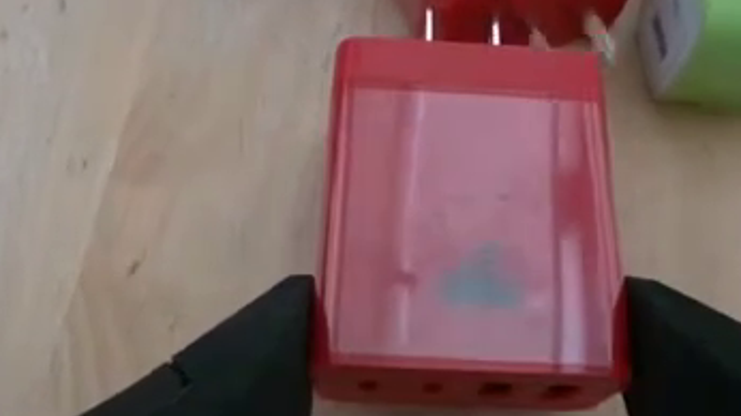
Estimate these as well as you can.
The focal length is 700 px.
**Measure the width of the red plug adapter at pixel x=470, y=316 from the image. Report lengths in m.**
~0.041 meters.

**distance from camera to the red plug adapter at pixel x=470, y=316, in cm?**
~9.1 centimeters.

